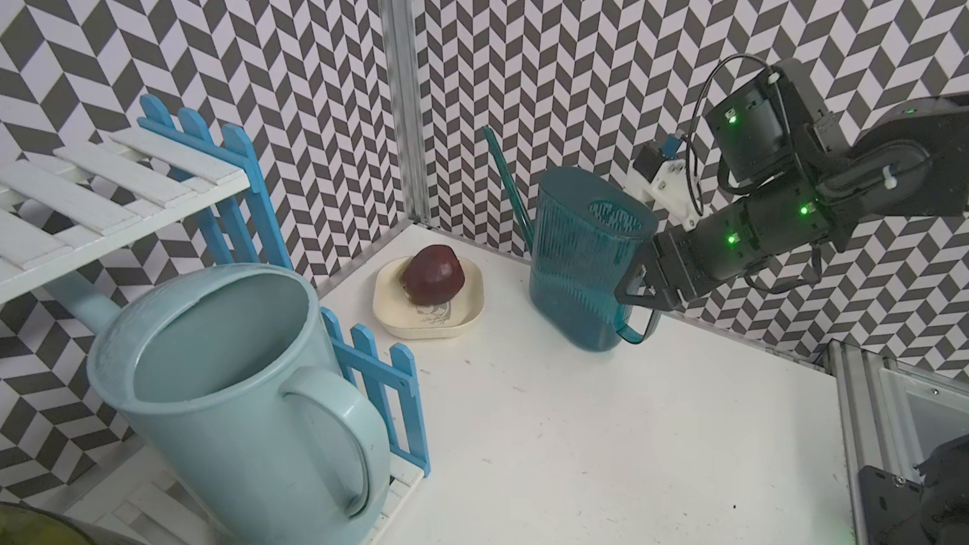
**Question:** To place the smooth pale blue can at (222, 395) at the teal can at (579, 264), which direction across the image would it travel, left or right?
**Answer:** right

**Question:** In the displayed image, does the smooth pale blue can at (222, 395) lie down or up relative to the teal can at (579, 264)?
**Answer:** down

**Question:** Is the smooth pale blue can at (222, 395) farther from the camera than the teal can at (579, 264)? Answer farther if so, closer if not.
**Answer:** closer

